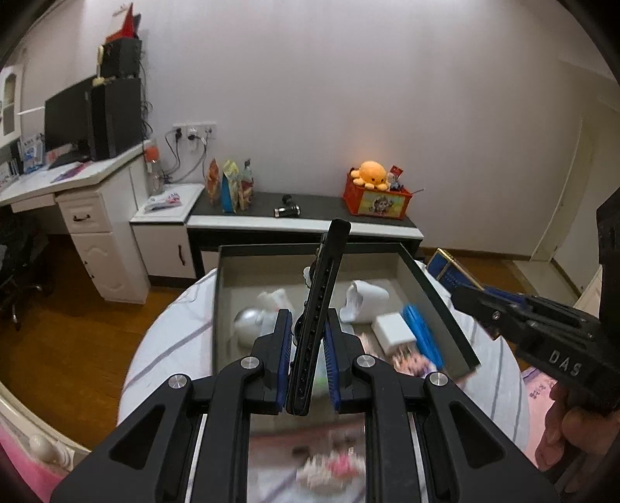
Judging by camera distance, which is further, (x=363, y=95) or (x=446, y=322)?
(x=363, y=95)

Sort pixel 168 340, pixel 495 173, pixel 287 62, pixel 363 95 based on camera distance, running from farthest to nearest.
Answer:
pixel 495 173, pixel 363 95, pixel 287 62, pixel 168 340

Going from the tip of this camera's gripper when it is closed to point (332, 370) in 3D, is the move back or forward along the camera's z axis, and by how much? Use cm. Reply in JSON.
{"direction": "back", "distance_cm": 5.4}

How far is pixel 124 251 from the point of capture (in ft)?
2.858

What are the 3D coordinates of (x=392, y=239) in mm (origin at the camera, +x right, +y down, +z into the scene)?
(445, -77, 1151)

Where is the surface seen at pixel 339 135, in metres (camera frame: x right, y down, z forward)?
(0.189, -0.642, 1.158)

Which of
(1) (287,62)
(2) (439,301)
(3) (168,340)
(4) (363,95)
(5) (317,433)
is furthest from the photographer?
(4) (363,95)

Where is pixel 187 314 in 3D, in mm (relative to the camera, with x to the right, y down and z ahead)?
(-152, 78, 279)

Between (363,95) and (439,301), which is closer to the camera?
(439,301)

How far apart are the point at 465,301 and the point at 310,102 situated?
1213 mm

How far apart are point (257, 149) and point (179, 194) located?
0.473 m

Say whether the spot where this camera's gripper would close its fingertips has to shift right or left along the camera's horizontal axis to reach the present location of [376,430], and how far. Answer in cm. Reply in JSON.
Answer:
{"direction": "right", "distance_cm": 1.9}

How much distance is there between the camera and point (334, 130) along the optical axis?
1.142 m

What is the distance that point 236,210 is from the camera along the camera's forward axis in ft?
3.632

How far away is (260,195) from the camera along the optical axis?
125.3cm

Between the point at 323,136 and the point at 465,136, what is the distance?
3.216 ft

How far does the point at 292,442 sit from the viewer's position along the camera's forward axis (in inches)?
6.91

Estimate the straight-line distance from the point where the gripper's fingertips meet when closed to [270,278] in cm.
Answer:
22.1

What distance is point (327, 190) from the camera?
4.441ft

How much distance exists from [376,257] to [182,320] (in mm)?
302

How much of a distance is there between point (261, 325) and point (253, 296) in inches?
3.51

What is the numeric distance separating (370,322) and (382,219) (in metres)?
1.042

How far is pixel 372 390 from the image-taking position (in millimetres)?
64

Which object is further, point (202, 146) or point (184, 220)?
point (202, 146)

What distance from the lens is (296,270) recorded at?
353 millimetres

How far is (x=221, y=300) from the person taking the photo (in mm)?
281

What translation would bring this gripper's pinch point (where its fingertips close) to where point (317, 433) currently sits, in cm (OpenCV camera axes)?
(1.1, 11.9, 3.3)
